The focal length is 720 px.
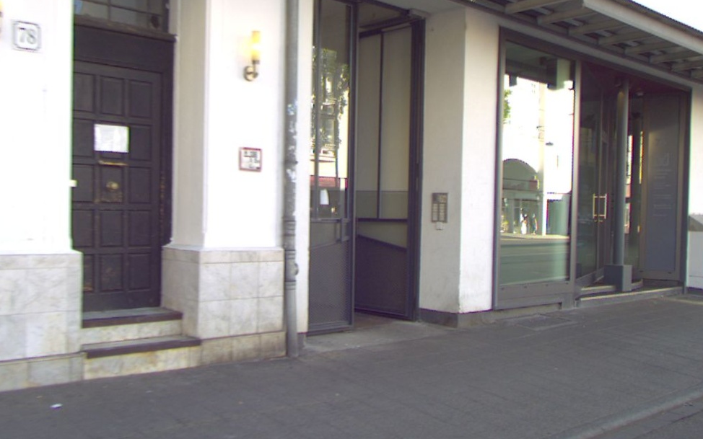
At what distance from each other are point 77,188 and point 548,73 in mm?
8677

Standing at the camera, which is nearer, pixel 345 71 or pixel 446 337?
pixel 446 337

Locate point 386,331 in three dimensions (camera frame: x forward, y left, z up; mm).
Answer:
(7774, -357, -1164)

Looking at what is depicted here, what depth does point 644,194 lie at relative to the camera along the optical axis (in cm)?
1328

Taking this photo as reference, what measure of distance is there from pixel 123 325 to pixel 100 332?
0.21 meters

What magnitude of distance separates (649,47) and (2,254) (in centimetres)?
1018

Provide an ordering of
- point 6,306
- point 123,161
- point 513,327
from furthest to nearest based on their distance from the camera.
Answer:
point 513,327
point 123,161
point 6,306

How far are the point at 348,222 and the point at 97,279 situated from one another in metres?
4.35

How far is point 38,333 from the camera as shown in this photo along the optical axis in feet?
16.0

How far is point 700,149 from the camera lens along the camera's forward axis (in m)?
13.2

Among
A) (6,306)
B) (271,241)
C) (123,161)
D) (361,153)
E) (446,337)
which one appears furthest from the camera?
(361,153)

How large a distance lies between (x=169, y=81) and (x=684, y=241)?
10.1 meters

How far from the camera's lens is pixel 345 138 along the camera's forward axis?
380 inches

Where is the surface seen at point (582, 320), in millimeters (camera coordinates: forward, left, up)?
(9061, -2756, -1180)

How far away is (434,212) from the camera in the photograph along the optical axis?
8.71 metres

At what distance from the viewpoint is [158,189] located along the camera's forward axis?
6.18 m

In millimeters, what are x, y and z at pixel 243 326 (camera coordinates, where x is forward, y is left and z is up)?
(6160, 948, -892)

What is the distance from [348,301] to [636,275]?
6.00 metres

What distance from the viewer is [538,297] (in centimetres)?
956

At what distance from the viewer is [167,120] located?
20.4 feet

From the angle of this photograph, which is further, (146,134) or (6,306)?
(146,134)

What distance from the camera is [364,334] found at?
758 centimetres

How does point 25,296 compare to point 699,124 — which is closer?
point 25,296
